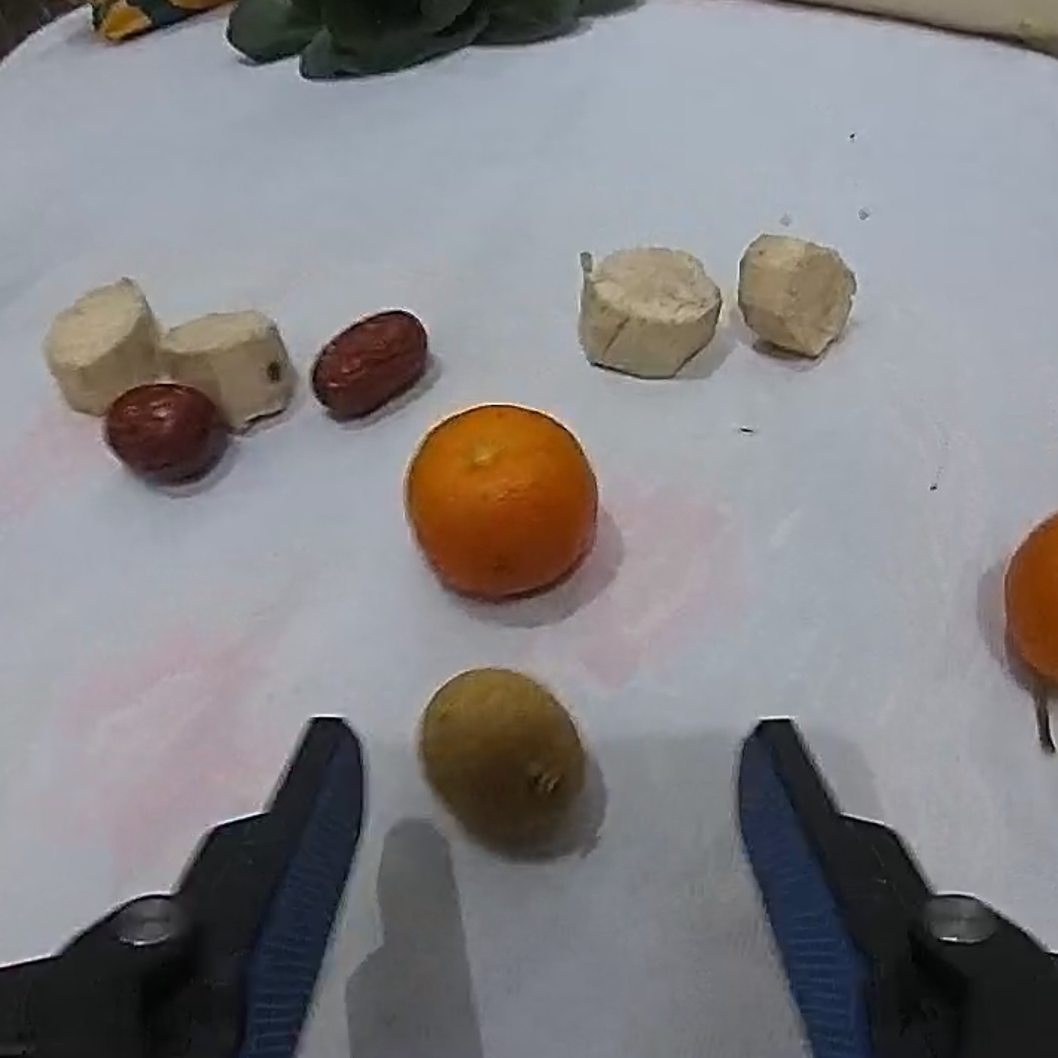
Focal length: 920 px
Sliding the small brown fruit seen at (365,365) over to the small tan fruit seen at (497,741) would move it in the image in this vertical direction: down.
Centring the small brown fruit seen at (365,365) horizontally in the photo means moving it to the right.
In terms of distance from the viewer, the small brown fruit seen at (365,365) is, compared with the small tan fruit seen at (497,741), farther.
